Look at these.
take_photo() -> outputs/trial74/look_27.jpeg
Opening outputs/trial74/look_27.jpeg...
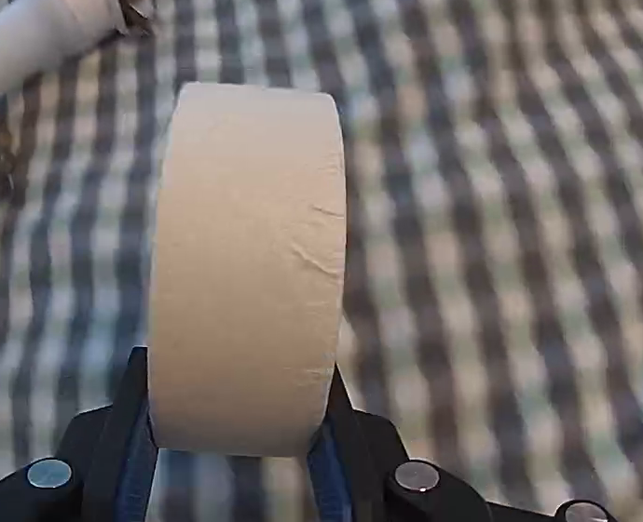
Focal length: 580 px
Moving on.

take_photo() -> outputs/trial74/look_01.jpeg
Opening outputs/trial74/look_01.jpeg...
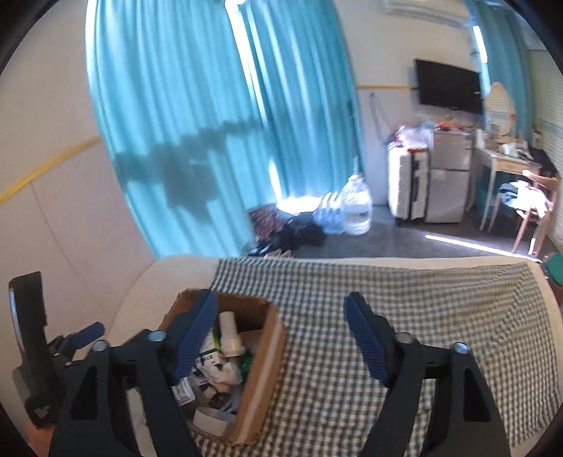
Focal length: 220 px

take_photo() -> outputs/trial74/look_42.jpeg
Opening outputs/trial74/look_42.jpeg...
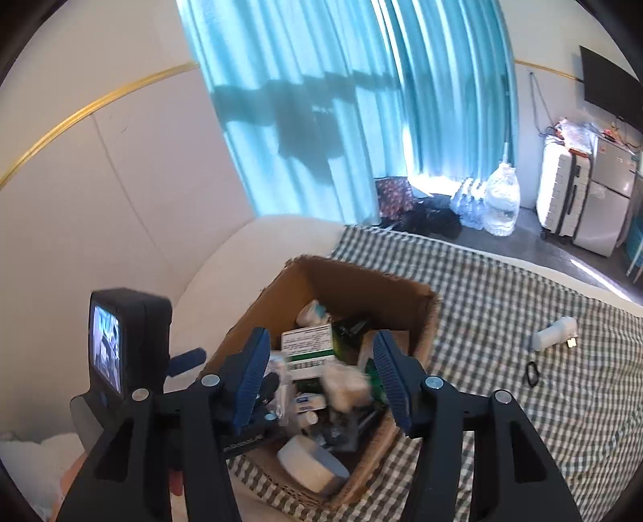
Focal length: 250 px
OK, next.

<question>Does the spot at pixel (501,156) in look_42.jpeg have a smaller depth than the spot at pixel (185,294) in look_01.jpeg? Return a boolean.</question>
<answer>false</answer>
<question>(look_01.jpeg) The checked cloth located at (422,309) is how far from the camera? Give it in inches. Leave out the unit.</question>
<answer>16.6</answer>
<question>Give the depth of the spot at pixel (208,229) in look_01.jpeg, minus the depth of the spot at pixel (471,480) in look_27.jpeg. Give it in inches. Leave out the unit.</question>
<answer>40.2</answer>
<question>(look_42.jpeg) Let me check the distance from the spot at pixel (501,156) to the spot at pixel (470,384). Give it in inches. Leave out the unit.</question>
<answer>75.0</answer>
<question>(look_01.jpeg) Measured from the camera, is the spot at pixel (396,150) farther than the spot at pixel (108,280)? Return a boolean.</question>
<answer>true</answer>
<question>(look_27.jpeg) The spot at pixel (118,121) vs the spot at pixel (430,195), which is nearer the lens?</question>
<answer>spot at pixel (430,195)</answer>
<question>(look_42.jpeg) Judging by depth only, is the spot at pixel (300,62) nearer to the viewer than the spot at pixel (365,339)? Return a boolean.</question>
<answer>false</answer>
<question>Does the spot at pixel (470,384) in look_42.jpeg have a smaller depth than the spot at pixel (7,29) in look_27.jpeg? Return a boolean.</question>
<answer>false</answer>
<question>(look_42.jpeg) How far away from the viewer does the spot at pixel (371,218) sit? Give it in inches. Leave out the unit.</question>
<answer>58.7</answer>
